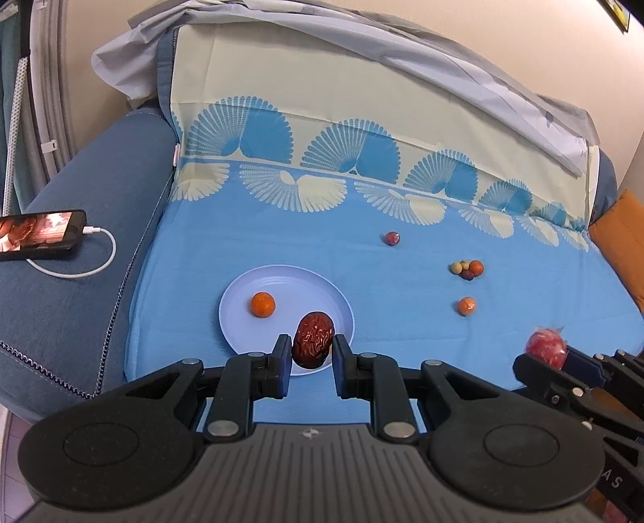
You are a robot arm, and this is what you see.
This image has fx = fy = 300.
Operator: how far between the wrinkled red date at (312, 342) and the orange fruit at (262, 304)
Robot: 29.6cm
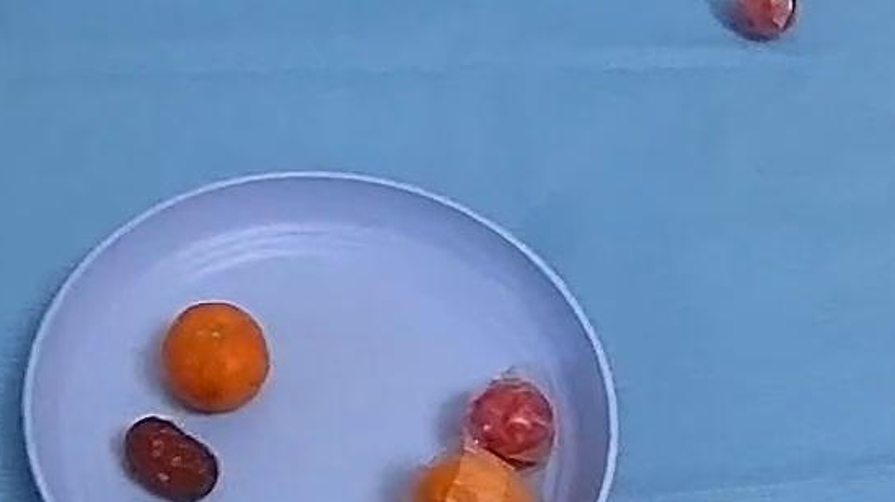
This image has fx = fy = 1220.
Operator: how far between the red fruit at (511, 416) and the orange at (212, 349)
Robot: 10.3cm
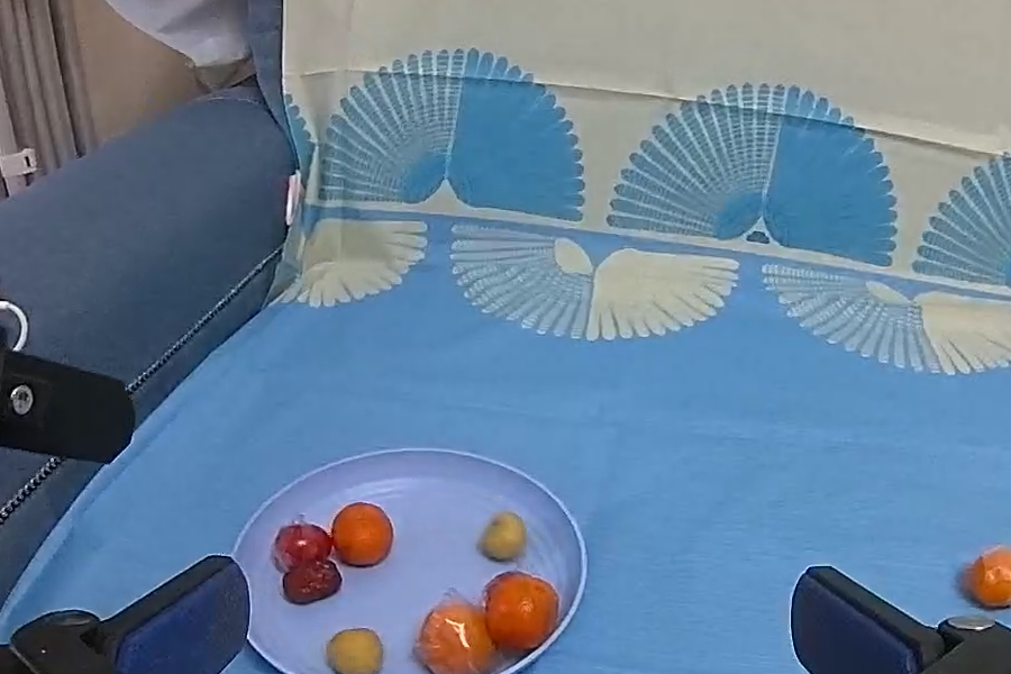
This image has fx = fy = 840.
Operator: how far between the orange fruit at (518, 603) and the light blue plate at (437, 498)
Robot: 13.7cm
